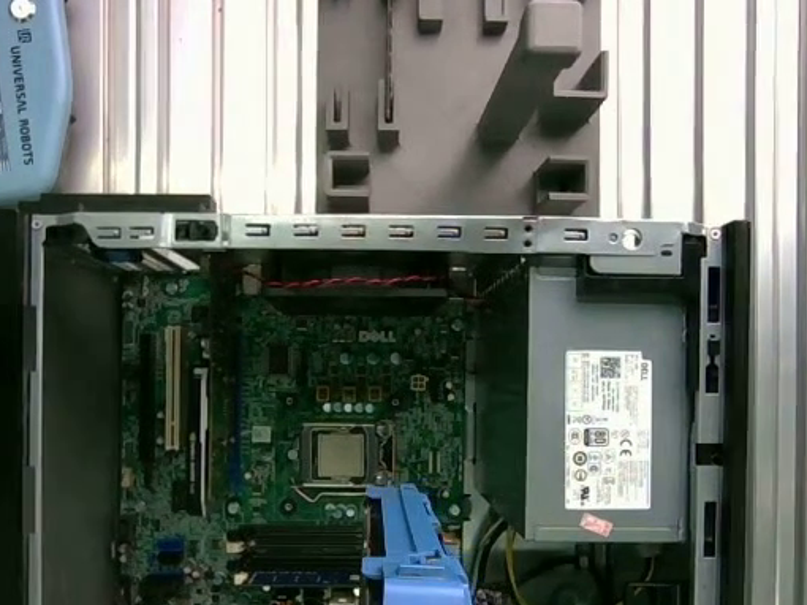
Which side border of the image, left or right, has more space between it and the motherboard at 265,412? right
Which way should the camera pan to push the motherboard at 265,412 further from the centre of the view, right or left? right
